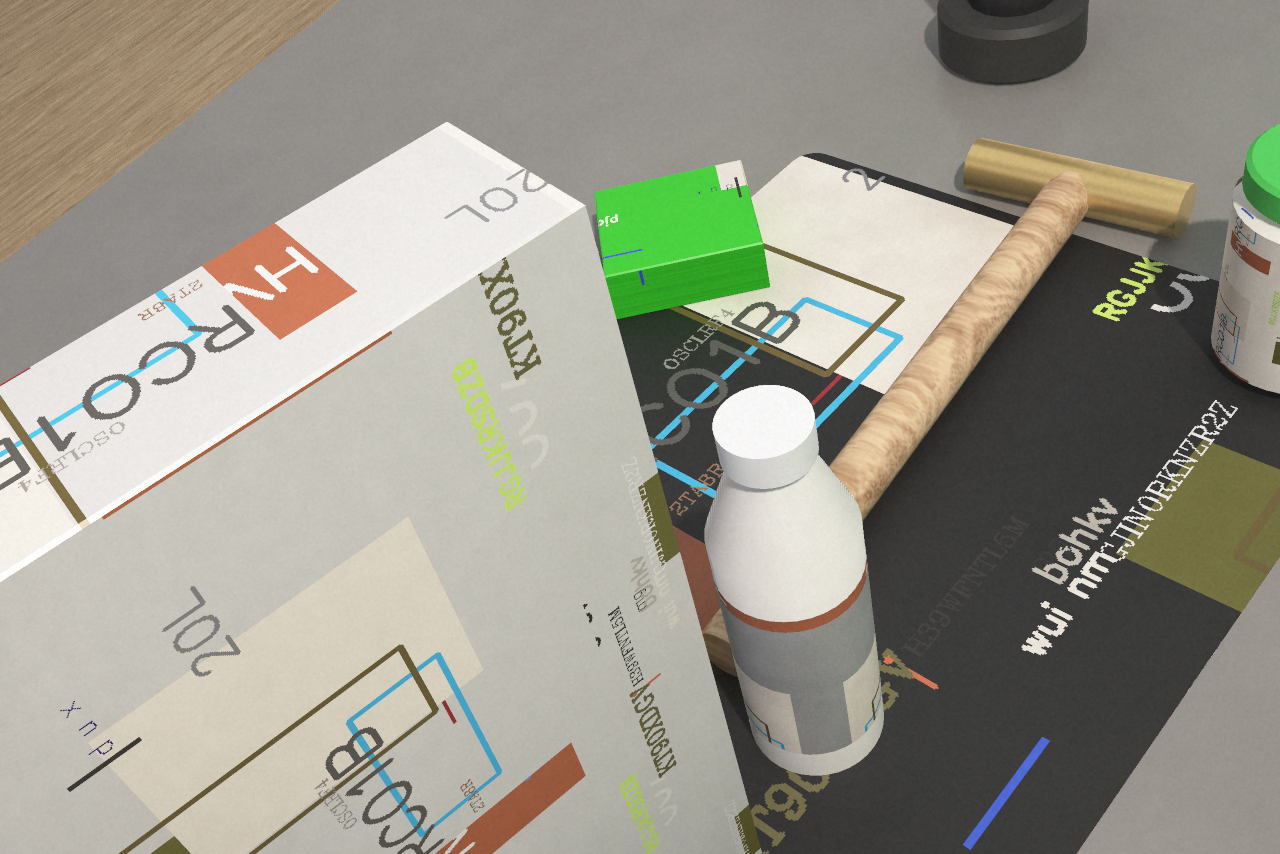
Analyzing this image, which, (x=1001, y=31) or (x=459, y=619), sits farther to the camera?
(x=1001, y=31)

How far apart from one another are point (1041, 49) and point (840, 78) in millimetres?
120

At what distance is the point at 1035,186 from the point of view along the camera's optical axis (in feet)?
2.169

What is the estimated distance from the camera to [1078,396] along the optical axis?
58.2 centimetres

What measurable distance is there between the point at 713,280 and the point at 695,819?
319mm

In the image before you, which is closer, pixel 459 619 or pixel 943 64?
pixel 459 619

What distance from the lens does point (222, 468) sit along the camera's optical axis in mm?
238

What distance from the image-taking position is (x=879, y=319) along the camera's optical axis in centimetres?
64.1

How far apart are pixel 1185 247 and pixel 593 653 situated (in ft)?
1.411

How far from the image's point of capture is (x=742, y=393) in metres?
0.393

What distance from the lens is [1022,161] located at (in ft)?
2.181

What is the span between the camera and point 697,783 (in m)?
0.408

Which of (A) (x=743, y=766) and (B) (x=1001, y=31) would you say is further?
(B) (x=1001, y=31)

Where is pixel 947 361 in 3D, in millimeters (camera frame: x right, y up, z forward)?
(136, 29, 579)

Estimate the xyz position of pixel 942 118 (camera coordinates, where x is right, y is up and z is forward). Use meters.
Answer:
(0.172, 0.176, 0.748)

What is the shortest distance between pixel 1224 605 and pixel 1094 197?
234mm

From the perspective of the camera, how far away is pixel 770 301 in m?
0.666

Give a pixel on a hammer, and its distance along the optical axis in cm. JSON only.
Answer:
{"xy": [990, 302], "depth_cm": 60.0}
